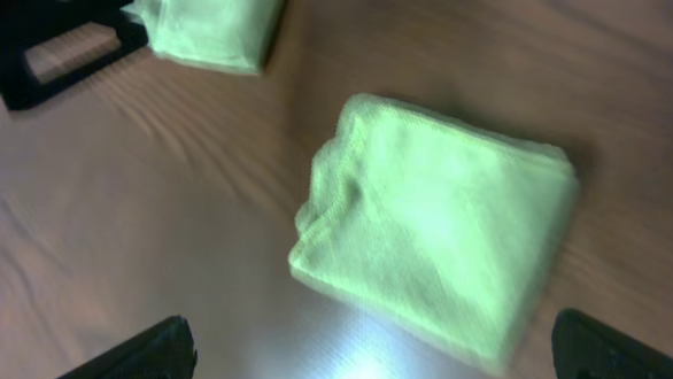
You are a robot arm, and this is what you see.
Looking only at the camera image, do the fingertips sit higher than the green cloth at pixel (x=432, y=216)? no
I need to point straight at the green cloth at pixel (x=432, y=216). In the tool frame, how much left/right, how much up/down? 40mm to the right, 27mm down
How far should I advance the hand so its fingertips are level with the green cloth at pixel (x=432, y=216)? 127mm
